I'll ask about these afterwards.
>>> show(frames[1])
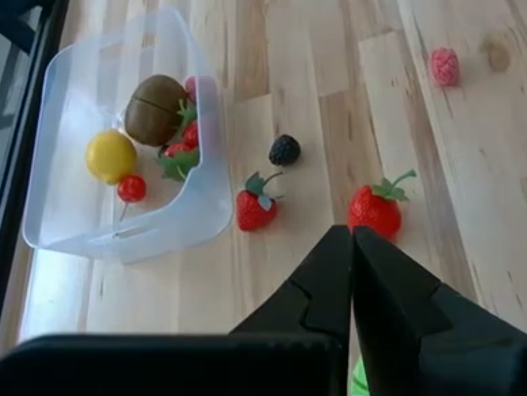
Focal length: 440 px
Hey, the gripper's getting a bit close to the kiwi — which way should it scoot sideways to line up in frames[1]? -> left
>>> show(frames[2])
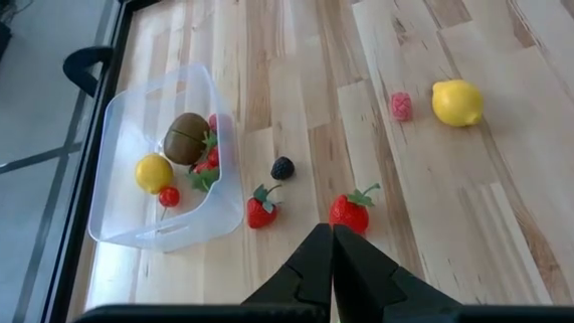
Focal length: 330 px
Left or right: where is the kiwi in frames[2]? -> left
